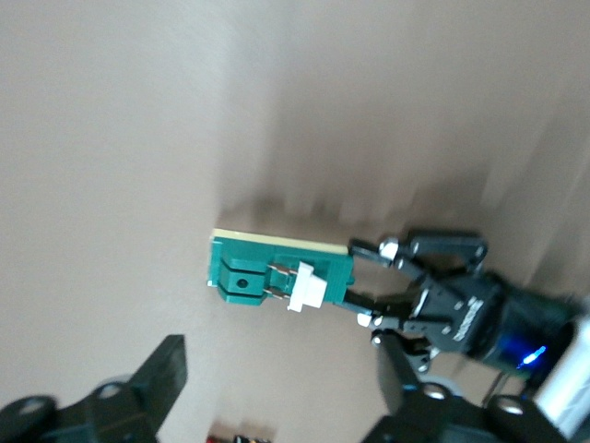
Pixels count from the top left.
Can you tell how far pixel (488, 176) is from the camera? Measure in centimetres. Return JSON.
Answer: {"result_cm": 30.8}
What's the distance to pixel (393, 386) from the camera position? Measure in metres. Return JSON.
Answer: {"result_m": 0.124}
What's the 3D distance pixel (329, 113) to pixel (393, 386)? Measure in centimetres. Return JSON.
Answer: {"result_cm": 20.7}
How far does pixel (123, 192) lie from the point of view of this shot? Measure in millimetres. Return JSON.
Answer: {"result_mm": 284}
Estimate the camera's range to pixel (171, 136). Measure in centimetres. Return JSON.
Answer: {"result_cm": 27.0}
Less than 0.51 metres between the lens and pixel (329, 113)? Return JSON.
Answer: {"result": true}
